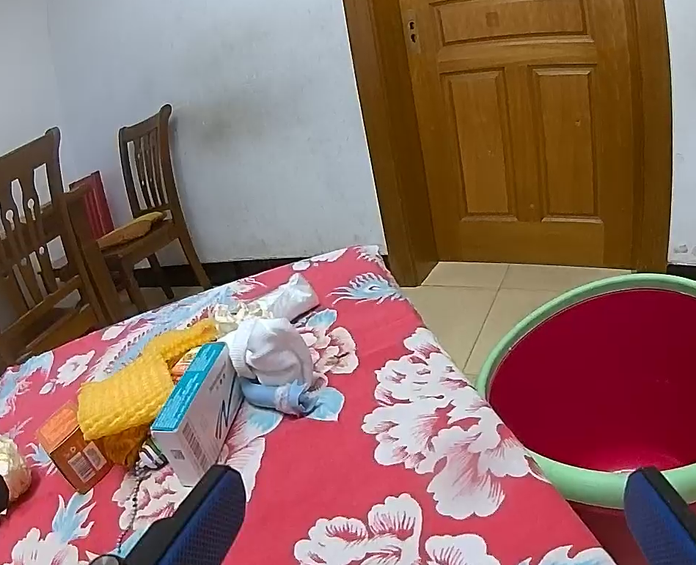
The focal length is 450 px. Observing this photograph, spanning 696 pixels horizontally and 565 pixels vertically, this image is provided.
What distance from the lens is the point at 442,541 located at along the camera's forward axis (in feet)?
0.596

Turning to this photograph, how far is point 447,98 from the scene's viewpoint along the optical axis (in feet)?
4.981

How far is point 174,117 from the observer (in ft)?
6.157

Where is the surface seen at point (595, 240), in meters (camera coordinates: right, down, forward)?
(0.887, -0.174, 1.458)

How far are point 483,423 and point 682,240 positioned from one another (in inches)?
51.37

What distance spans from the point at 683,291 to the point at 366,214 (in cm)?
139.2

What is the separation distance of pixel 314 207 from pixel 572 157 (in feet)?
3.207

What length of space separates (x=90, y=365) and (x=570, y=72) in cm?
151.7

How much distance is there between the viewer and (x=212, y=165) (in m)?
1.902

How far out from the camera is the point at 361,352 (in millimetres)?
349

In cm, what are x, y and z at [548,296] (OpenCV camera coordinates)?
(66.4, 3.7, 140.1)

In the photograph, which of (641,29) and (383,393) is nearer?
(383,393)

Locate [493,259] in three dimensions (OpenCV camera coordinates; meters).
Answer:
(0.566, -0.099, 1.700)

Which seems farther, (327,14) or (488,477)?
(327,14)

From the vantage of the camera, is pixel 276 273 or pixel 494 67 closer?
pixel 276 273

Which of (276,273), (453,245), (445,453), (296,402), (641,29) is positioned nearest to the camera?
(445,453)

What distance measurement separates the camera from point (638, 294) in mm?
359

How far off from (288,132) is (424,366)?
1.514 meters

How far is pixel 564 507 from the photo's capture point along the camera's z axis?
0.178 meters

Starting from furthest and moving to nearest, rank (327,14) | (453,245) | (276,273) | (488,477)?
(453,245) → (327,14) → (276,273) → (488,477)

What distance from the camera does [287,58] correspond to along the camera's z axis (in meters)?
1.515

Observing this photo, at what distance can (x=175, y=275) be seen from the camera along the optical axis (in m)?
2.319

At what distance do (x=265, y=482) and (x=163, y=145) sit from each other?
1909mm
